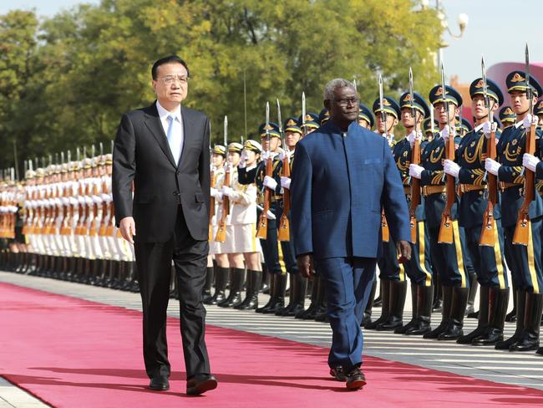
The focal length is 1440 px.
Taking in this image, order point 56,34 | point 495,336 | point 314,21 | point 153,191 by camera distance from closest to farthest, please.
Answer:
point 153,191 → point 495,336 → point 314,21 → point 56,34

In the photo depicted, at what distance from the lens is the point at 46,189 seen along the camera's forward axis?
91.7 ft

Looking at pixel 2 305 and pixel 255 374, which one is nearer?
pixel 255 374

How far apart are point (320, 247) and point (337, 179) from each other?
15.9 inches

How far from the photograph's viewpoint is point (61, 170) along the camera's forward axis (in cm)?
2722

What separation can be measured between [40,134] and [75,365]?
4780 cm

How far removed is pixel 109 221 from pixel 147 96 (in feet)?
60.1

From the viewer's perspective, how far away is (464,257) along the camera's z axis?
13188 millimetres

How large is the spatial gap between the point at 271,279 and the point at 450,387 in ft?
24.7

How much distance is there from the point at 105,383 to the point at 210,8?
3435 cm

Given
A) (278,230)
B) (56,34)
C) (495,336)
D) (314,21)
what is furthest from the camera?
(56,34)

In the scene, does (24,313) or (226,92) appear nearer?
(24,313)

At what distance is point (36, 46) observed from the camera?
6147cm

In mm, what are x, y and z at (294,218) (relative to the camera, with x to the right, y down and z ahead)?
(133, 85, 8320)

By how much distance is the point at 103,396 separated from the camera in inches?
312

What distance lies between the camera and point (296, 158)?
840cm

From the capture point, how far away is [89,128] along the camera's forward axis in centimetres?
4975

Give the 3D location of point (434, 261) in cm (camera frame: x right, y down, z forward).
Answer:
(137, 48, 1205)

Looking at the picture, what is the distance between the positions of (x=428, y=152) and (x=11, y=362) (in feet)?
13.7

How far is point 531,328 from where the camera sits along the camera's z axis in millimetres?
10539

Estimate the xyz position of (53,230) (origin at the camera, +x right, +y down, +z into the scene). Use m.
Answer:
(-4.14, 0.50, 27.19)

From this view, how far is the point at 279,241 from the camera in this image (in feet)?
49.8

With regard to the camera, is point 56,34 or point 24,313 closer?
point 24,313
